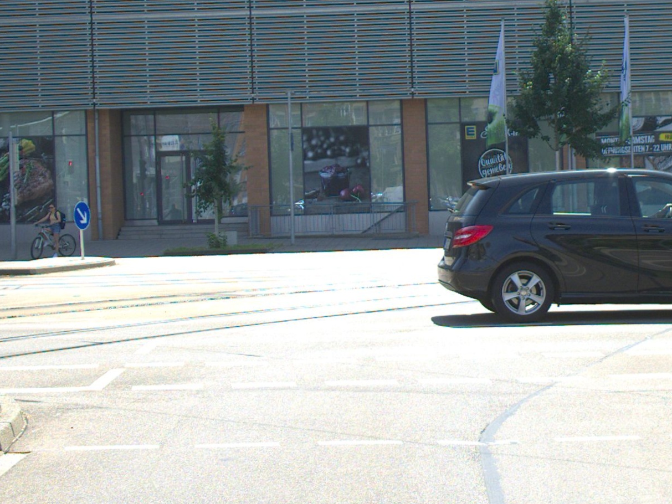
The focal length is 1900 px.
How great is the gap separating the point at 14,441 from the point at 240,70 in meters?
53.5

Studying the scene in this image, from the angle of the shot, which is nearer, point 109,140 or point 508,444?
point 508,444

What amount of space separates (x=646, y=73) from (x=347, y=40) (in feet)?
33.0

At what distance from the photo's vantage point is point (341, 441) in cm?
1110

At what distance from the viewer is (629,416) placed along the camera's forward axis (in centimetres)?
1211

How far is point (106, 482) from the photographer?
32.1 ft

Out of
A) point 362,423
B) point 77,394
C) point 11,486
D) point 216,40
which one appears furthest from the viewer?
point 216,40

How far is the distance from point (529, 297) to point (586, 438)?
7978 mm

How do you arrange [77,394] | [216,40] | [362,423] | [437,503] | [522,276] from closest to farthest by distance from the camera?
[437,503], [362,423], [77,394], [522,276], [216,40]

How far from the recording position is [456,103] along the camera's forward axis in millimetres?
64004

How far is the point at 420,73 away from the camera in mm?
63359

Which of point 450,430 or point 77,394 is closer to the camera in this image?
point 450,430

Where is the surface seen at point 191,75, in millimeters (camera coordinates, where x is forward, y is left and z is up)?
(64027, 4850, 5916)

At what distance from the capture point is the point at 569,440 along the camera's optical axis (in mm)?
11203

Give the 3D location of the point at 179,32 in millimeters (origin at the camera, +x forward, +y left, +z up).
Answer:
(63985, 5248, 7318)

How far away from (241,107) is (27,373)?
51773mm

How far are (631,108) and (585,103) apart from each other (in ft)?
4.48

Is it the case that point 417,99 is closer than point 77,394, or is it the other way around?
point 77,394

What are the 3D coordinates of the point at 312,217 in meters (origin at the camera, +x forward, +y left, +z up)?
(57.05, 0.71, 1.02)

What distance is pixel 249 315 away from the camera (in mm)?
22135

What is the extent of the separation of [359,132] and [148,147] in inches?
310

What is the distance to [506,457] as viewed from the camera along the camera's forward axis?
1056cm

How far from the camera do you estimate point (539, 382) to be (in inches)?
552
